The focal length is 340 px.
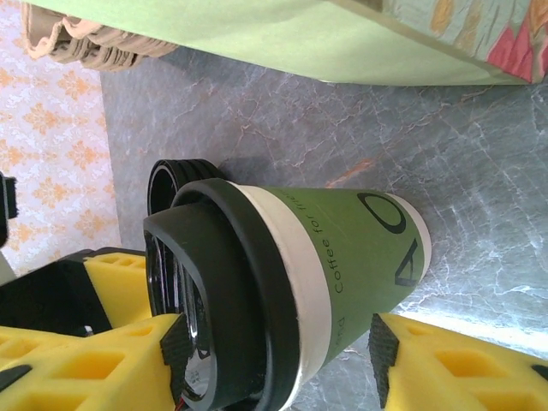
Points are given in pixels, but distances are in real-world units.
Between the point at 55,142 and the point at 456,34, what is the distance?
2.451ft

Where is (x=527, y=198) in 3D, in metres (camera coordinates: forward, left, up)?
(0.142, -0.107, 0.002)

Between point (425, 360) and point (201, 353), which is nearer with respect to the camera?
point (425, 360)

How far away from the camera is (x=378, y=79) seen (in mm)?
132

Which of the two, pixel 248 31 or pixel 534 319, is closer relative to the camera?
pixel 248 31

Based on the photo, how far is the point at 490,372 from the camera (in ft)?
0.212

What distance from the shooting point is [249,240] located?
3.80 inches

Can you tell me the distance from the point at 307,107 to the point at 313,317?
0.167m

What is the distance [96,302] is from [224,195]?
141 millimetres

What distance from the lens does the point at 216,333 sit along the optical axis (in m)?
0.089

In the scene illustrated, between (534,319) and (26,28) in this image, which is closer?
(534,319)

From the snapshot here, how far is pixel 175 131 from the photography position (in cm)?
40.0

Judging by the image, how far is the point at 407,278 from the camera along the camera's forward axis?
0.153 metres

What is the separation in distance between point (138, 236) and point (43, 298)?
383mm

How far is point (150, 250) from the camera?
0.442ft

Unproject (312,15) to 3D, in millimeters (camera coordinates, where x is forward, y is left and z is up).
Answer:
(66, -7, 37)

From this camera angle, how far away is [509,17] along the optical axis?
0.320ft

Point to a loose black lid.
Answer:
(167, 175)
